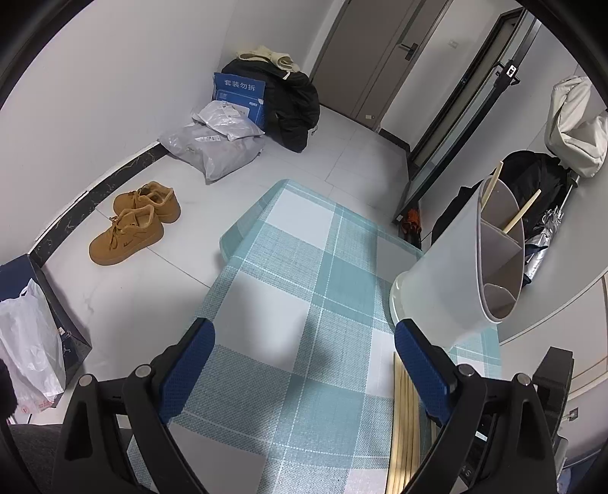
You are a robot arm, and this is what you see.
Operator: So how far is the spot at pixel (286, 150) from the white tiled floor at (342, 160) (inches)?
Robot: 14.9 inches
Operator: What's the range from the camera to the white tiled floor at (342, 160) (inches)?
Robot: 53.9 inches
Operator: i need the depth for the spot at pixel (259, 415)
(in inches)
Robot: 5.7 inches
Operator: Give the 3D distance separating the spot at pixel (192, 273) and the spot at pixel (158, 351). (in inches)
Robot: 9.9 inches
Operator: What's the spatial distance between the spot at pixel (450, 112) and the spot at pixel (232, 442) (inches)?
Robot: 86.1 inches
